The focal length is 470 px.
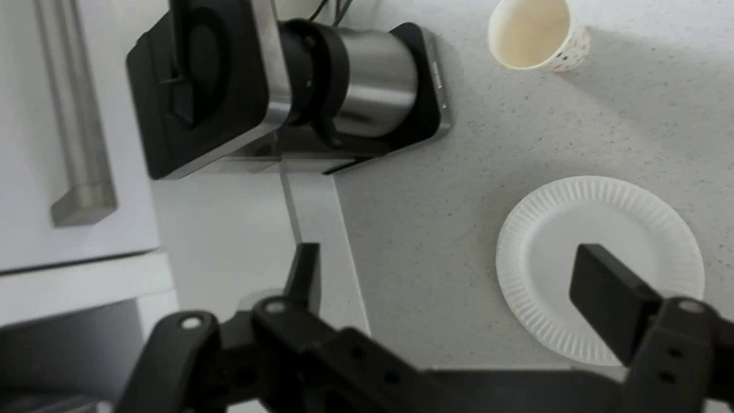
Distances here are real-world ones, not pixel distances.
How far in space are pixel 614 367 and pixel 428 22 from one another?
1.695 ft

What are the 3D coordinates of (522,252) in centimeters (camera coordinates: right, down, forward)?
(20.3, 6.0, 62.1)

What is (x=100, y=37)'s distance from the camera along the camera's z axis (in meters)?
0.214

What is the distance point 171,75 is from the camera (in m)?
0.522

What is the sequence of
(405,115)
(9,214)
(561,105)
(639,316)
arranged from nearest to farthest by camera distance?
(639,316) → (9,214) → (561,105) → (405,115)

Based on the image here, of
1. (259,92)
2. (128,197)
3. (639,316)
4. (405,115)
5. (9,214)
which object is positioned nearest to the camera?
(639,316)

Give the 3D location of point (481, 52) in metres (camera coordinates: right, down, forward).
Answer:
(0.154, -0.209, 0.640)

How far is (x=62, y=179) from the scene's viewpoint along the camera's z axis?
0.210 m

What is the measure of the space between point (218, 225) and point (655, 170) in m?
0.564

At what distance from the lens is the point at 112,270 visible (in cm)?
20.9

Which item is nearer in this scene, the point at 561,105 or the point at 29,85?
the point at 29,85

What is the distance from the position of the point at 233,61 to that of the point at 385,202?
0.380m

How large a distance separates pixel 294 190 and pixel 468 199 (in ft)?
0.971

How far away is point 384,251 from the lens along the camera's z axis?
0.784m

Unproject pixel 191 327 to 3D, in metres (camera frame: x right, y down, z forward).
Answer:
(-0.039, 0.027, 0.104)

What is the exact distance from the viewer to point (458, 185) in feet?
2.231

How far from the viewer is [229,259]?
68.7cm

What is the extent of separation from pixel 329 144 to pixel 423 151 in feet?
0.622

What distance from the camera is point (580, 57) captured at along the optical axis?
0.539m

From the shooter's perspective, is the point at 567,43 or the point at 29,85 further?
the point at 567,43

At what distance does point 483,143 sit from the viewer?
2.129ft

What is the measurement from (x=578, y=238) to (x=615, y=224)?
0.147 ft

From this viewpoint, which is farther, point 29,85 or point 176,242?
point 176,242
